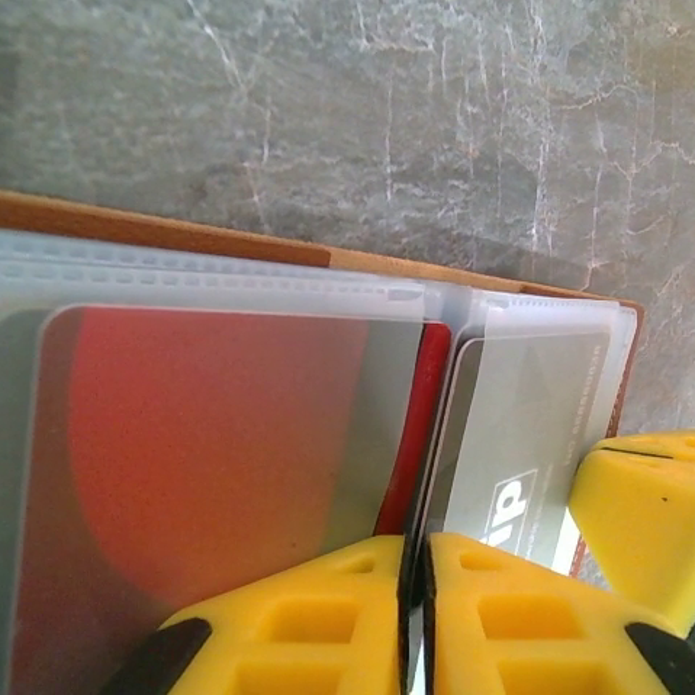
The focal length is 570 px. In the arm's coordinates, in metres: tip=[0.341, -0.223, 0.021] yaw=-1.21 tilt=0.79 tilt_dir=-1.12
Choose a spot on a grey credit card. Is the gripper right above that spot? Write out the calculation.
Grey credit card: pixel (520, 401)
Spot straight below the gripper: (373, 529)
Gap right in the image ~ 0.028 m
Gap up in the image ~ 0.018 m
Image right, in the arm's axes = (cos(yaw), sin(yaw)) = (cos(-1.21), sin(-1.21)) = (0.353, -0.936)
Image up, in the arm's axes = (-sin(yaw), cos(yaw)) = (0.936, 0.353)
Move = gap right * image right + gap up * image up = 0.028 * (0.353, -0.936) + 0.018 * (0.936, 0.353) = (0.027, -0.020) m
Target = tip + move = (0.341, -0.223) + (0.027, -0.020) = (0.368, -0.243) m
Distance to move = sqrt(0.027**2 + (-0.020)**2) = 0.034 m
Lined up (within 0.02 m)? 0.034 >= 0.02, so no
